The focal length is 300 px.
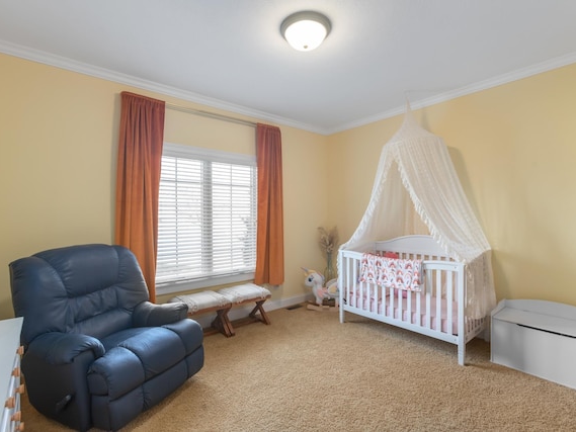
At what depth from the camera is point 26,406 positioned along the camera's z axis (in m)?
2.07

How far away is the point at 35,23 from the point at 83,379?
244 centimetres

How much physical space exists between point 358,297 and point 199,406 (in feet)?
6.38

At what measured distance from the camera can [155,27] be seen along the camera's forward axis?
214 cm

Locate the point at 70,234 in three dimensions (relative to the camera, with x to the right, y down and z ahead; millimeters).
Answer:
(-1961, 165, 2665)

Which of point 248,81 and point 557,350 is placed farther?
point 248,81

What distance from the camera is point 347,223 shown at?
4.49 meters

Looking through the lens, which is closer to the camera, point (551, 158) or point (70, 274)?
point (70, 274)

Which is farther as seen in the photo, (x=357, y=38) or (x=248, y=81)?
(x=248, y=81)

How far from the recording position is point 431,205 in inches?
112

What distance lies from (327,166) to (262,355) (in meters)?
3.04

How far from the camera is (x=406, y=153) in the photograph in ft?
9.83

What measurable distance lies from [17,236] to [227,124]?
91.3 inches

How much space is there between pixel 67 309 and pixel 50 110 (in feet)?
5.64

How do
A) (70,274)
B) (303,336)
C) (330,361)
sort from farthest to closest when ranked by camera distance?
(303,336), (330,361), (70,274)

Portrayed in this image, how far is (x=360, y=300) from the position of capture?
329cm

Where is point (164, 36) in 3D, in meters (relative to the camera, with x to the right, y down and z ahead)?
(-0.94, -1.37, 2.25)

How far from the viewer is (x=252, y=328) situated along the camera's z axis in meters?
3.44

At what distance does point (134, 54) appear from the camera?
2.50 meters

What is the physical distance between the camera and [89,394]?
1.77 meters

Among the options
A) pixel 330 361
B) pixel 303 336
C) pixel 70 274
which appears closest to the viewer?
pixel 70 274

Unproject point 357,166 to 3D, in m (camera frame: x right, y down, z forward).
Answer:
(1.03, -0.73, 4.33)

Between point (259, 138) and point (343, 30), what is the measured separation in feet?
6.21
